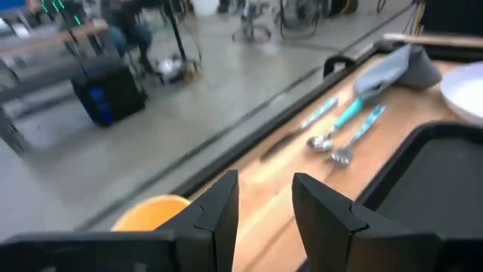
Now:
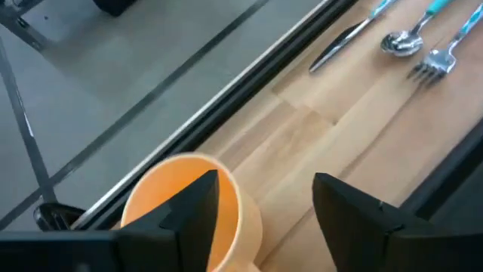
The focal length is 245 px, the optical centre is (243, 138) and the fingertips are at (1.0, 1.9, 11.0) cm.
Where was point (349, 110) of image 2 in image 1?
[287, 185]
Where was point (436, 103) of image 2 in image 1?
[344, 180]
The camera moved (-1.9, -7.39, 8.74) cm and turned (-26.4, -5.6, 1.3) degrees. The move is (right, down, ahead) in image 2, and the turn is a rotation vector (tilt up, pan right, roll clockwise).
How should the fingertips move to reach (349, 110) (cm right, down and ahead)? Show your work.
Match in image 1: (287, 185)
Lens distortion: small
With the camera's turn undone = (287, 185) rotated by (26.4, 5.6, -1.3) degrees = (314, 68)
Disparity in y = 68 - 110 = -42 px
Pixels from centre = 68 - 138 = -70 px
Depth = (focal length · move down - pixels from centre · move ahead) / disparity = (245 · (-7.39) - (-70) · 8.74) / (-42) = (-1810.55 - (-611.8)) / (-42) = -1198.75 / (-42) = 28.5 cm
Right of the camera = (x - centre x) · depth / focal length = (349 - 243) · 28.5 / 245 = 12.3 cm
Down from the camera = (y - centre y) · depth / focal length = (110 - 138) · 28.5 / 245 = -3.3 cm
Offset = (right, down, depth) - fingertips = (12.3, -3.3, 28.5) - (1.0, 1.9, 11.0) = (11.3, -5.2, 17.5) cm
Between the fingers? no
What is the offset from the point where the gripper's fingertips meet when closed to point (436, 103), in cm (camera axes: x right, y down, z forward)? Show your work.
Match in image 1: (344, 180)
Lens distortion: small
With the camera's turn undone = (344, 180) rotated by (26.4, 5.6, -1.3) degrees = (377, 61)
Disparity in x = 377 - 436 = -59 px
Pixels from centre = 377 - 243 = 134 px
Depth = (focal length · move right - pixels from centre · move ahead) / disparity = (245 · (-1.9) - 134 · 8.74) / (-59) = (-465.5 - 1171.16) / (-59) = -1636.66 / (-59) = 27.7 cm
Right of the camera ≈ 22.1 cm
Down from the camera ≈ -4.0 cm
Offset = (right, down, depth) - fingertips = (22.1, -4.0, 27.7) - (1.0, 1.9, 11.0) = (21.1, -5.9, 16.7) cm
Between the fingers? no
